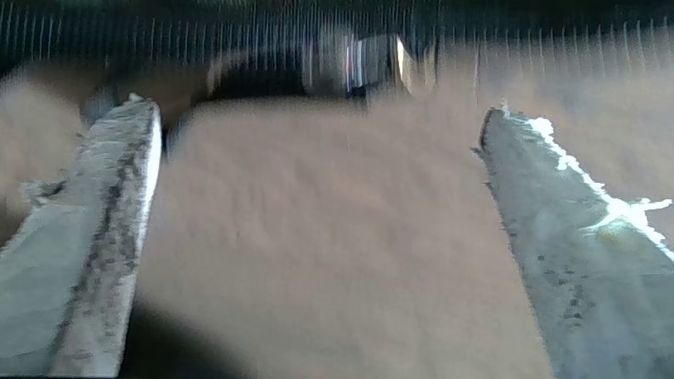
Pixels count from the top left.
Under 110 cm from the camera, the point at (281, 362)? True or false?
True
If you stretched a string from the point at (20, 136) straight to the point at (597, 160), how long would it be in centimetres? Leave out the unit.
36.6
how far between the point at (589, 78) and the point at (508, 89)
Measure in centimetres. Leave out the unit.
3.5
So how far away from us is the point at (397, 177) in this picture in centimetres? Leave out the unit.
31.5
More than 12 cm between the camera and the point at (508, 89)? True or false?
True
how far the point at (281, 362) from the point at (633, 107)
Measure in centimetres. Leave out the unit.
32.9
Between the point at (589, 78) and the point at (20, 136), which is at greater depth?
point at (20, 136)
